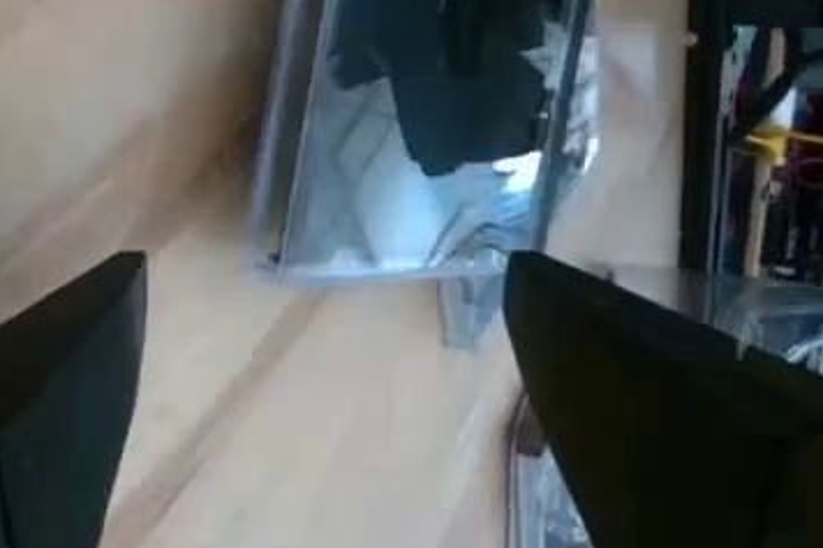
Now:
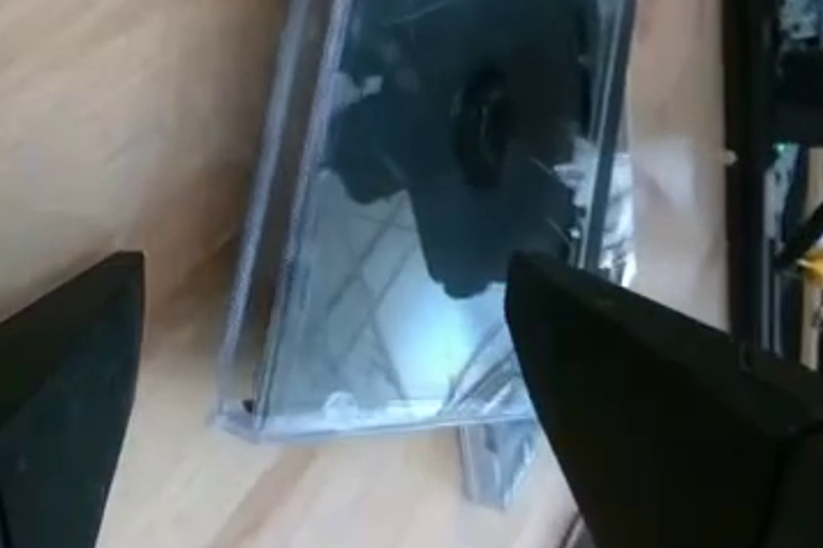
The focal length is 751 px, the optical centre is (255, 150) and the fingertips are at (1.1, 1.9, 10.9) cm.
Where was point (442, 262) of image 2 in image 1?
[420, 143]
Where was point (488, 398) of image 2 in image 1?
[465, 259]
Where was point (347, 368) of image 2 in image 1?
[340, 235]
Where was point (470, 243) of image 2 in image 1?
[446, 126]
